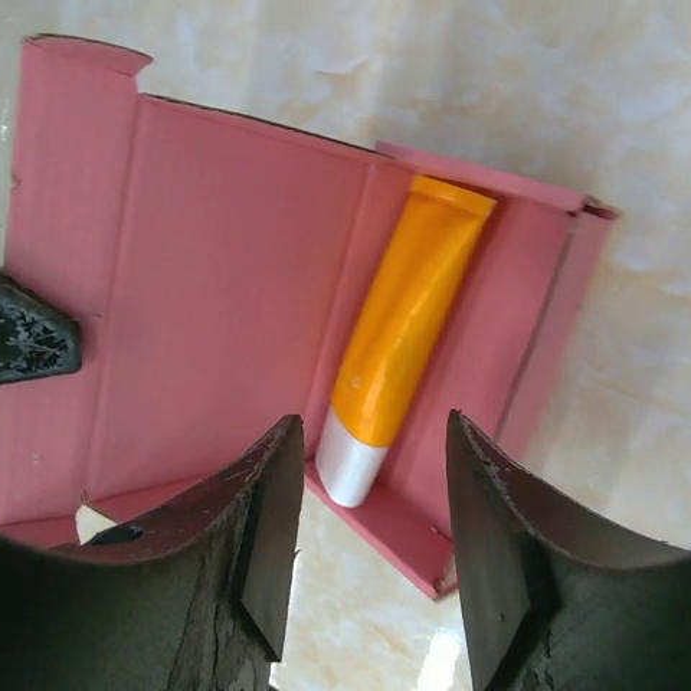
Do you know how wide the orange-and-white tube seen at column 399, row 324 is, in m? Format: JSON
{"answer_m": 0.029}
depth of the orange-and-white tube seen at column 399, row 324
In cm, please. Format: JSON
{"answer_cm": 18.7}
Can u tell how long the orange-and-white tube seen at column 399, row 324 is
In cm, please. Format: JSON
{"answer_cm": 11.8}
